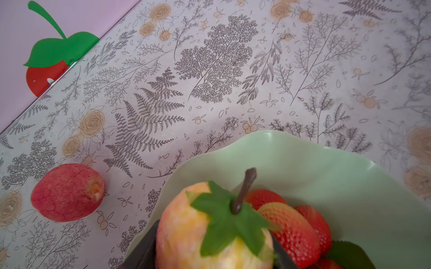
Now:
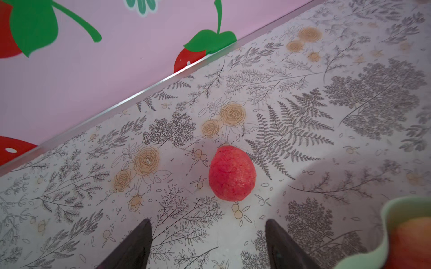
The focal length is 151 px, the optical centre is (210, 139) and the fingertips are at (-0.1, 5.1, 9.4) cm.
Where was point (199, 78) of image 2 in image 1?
[56, 95]
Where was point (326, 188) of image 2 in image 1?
[179, 166]
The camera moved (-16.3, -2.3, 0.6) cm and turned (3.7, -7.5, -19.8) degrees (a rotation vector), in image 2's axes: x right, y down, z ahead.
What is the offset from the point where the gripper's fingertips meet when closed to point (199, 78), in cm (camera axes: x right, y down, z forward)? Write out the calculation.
Match in image 1: (56, 95)
Lens distortion: small
Corrected for the turn = (56, 95) rotated by (-3.7, 7.5, 19.8) degrees = (113, 69)
Shift in x = 113 - 199 = -86 px
Pixels from centre = 113 - 210 = -97 px
Depth = (focal length × move right - pixels from centre × move ahead) / shift = (151 × (-16.3) - (-97) × 0.6) / (-86) = (-2461.3 - (-58.2)) / (-86) = -2403.1 / (-86) = 27.9 cm
Right of the camera ≈ -1.9 cm
Down from the camera ≈ -10.5 cm
Offset = (right, down, depth) - fingertips = (-1.9, -10.5, 27.9) - (-0.1, 5.1, 9.4) = (-1.8, -15.6, 18.5) cm
Between the fingers? no
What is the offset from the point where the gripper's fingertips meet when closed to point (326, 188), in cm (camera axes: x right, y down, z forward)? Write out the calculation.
Match in image 1: (179, 166)
Lens distortion: small
Corrected for the turn = (179, 166) rotated by (-3.7, 7.5, 19.8) degrees = (190, 167)
Shift in x = 190 - 326 = -136 px
Pixels from centre = 190 - 210 = -20 px
Depth = (focal length × move right - pixels from centre × move ahead) / shift = (151 × (-16.3) - (-20) × 0.6) / (-136) = (-2461.3 - (-12)) / (-136) = -2449.3 / (-136) = 18.0 cm
Right of the camera ≈ 13.9 cm
Down from the camera ≈ 5.4 cm
Offset = (right, down, depth) - fingertips = (13.9, 5.4, 18.0) - (-0.1, 5.1, 9.4) = (14.0, 0.3, 8.6) cm
Between the fingers? no
